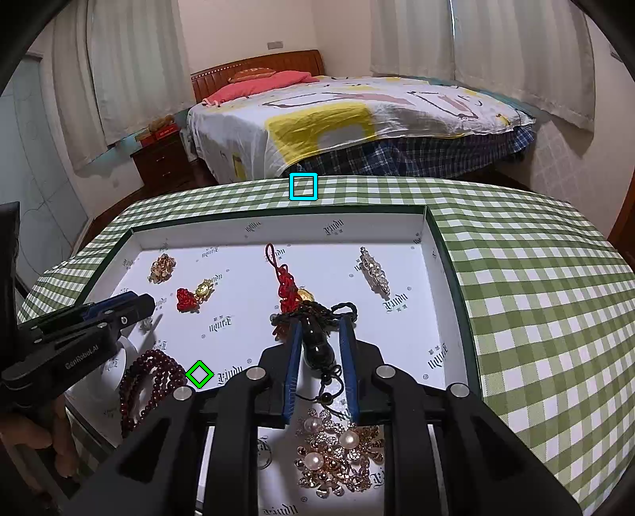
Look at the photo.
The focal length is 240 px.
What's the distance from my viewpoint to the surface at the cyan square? Approx. 33.3 centimetres.
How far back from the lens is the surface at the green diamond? Approx. 13.5 centimetres.
